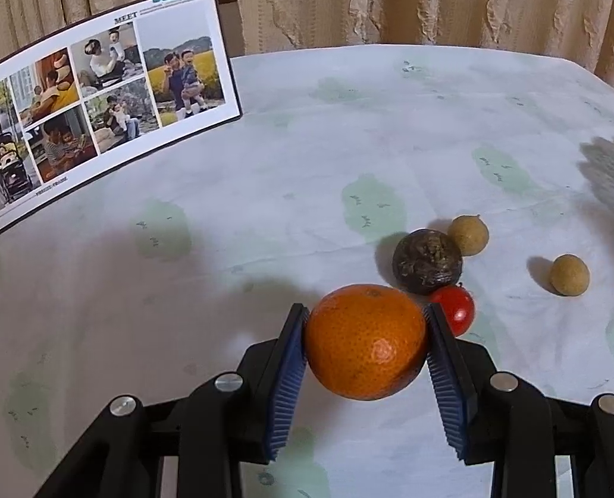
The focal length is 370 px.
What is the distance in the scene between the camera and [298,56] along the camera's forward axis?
39.6cm

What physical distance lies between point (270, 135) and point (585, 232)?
279 mm

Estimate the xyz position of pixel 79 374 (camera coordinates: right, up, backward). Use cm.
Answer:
(-13.7, -7.5, -17.7)

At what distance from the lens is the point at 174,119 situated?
0.316 m

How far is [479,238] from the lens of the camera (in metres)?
0.204

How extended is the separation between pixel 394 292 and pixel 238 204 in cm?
17.5

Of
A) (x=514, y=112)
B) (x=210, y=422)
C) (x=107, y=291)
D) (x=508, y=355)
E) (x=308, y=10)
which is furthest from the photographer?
(x=308, y=10)

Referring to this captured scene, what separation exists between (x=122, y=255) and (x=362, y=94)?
28.5 centimetres

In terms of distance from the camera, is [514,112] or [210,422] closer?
[210,422]

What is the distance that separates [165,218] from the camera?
0.257 m

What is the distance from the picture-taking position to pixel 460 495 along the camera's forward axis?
0.126 meters

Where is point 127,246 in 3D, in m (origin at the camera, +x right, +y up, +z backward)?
(-0.130, 0.000, -0.241)

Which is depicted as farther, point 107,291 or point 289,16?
point 289,16

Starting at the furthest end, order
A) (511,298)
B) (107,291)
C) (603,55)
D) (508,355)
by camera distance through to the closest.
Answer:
1. (603,55)
2. (107,291)
3. (511,298)
4. (508,355)

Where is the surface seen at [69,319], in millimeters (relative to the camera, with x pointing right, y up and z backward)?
(-158, -49, -202)

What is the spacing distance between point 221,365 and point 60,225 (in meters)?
0.201

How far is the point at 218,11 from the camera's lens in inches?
11.33

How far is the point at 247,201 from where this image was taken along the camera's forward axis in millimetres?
262

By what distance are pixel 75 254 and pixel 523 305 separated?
0.310 m

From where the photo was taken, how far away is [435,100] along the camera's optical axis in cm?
35.4

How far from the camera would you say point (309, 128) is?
0.323 meters

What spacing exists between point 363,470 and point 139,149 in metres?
0.312

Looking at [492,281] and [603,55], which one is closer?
[492,281]
